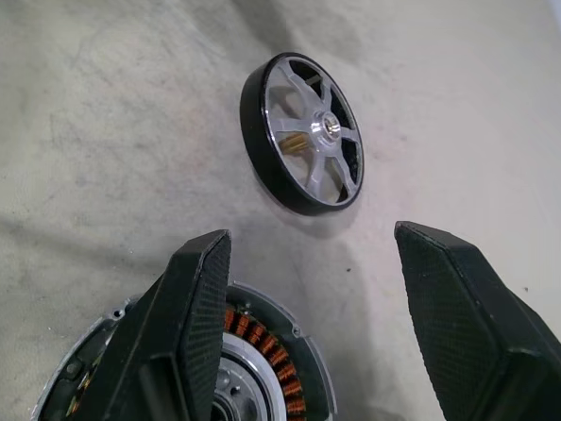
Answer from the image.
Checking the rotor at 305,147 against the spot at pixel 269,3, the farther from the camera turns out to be the spot at pixel 269,3.
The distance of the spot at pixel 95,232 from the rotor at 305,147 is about 10.9 centimetres.
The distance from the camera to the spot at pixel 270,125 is 18.3 centimetres.
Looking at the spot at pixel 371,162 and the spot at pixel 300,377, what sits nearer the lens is the spot at pixel 300,377.
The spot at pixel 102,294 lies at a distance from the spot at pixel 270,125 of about 10.6 centimetres.
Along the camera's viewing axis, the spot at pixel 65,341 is 11.8 centimetres out.
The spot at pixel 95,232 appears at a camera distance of 13.8 centimetres.
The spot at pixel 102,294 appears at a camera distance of 13.0 centimetres.
